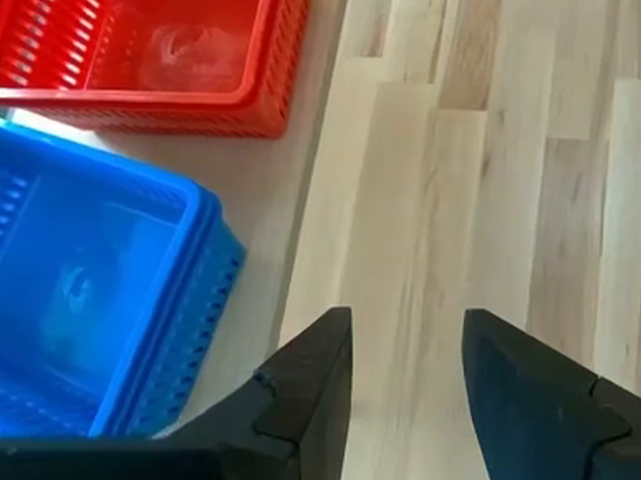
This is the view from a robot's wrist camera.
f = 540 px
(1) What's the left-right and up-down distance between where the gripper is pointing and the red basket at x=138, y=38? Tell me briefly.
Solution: The offset is 14.5cm to the left and 6.0cm up.
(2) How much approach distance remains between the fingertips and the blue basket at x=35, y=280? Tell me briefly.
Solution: Approximately 15.6cm.
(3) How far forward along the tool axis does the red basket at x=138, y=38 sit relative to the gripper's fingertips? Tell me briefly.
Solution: It's 23.5cm.
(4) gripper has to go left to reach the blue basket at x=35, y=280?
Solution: yep
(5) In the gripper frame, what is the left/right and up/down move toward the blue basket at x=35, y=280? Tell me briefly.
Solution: Shift 18.4cm to the left and 5.8cm down.
